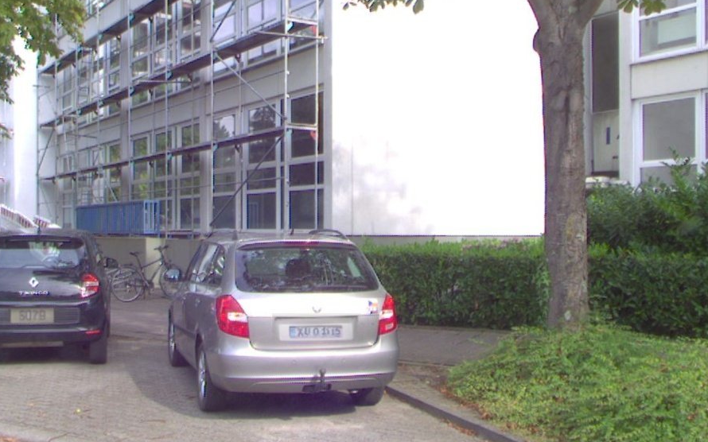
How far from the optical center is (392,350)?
6.28 metres

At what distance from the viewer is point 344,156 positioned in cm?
1551

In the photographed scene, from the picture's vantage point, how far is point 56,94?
29844 millimetres

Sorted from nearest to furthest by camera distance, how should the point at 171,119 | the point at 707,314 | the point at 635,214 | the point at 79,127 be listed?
1. the point at 707,314
2. the point at 635,214
3. the point at 171,119
4. the point at 79,127

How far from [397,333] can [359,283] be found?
1.66ft

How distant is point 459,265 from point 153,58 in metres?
14.2

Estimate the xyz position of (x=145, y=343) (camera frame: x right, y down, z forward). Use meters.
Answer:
(-2.94, 1.65, 10.68)

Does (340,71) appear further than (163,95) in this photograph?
No

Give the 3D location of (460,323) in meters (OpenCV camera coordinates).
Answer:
(1.60, 1.53, 12.41)

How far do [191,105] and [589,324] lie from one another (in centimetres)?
1544

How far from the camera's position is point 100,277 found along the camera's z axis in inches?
349

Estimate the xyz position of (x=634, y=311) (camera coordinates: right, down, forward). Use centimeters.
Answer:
(372, 116, 1103)

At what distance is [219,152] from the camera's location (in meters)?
19.9

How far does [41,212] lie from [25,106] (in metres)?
4.01

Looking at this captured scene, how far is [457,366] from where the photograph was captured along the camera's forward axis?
29.8 feet

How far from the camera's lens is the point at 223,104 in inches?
747

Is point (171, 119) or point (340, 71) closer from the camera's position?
point (340, 71)

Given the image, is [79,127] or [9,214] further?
[9,214]

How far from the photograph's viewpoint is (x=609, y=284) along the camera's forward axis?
36.1 ft

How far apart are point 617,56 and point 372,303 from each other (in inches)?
710

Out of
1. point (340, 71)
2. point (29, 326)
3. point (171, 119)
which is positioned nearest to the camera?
point (29, 326)

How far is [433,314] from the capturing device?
39.1ft

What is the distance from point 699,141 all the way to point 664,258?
7.10 m
